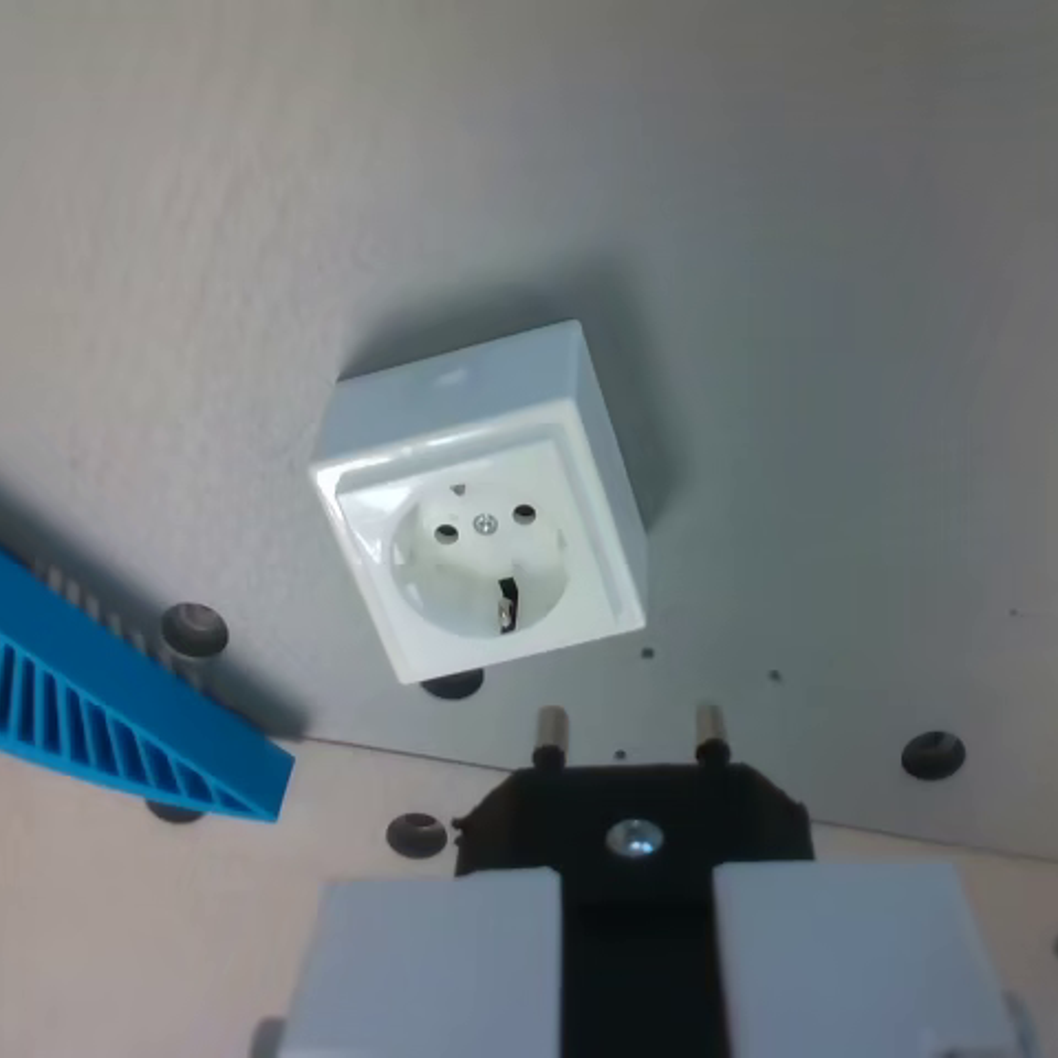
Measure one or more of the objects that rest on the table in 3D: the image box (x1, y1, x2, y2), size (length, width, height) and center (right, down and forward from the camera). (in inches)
1. white power socket: [311, 322, 646, 683]; [2.5, 2.4, 2.0]; [-0.3, -0.3, 12.4] in

